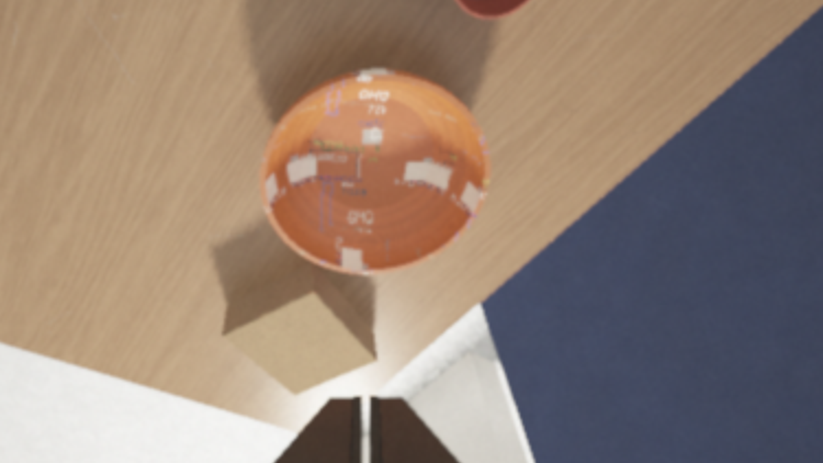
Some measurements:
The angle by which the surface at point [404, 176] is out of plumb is 90 deg.
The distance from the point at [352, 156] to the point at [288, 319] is 115 mm.
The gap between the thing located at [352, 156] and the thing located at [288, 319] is 27 mm.
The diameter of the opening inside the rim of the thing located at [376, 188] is 114 mm.
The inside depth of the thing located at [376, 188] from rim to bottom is 33 mm.
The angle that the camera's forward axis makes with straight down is 38 deg.
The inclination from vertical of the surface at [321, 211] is 47 deg.
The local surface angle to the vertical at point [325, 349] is 90 deg.
